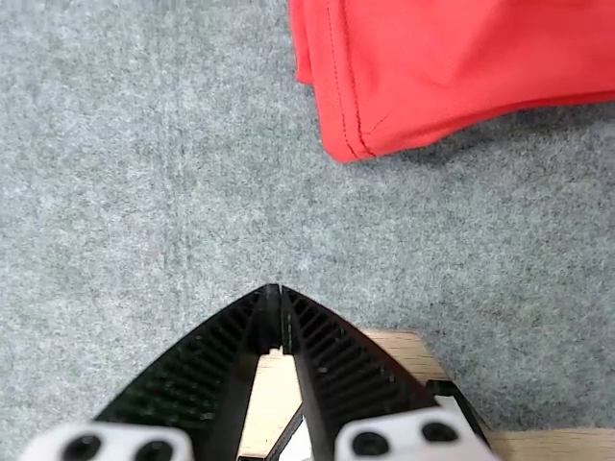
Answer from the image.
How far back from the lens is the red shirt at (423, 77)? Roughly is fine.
Around 7 inches
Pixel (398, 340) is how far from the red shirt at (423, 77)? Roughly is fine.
Around 5 inches
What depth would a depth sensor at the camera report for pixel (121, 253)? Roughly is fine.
Around 9 inches
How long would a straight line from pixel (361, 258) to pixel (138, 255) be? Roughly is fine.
Around 5 inches
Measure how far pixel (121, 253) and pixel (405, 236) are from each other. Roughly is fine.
Around 6 inches
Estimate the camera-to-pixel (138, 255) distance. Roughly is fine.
Around 9 inches
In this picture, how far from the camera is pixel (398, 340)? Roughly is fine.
Around 9 inches
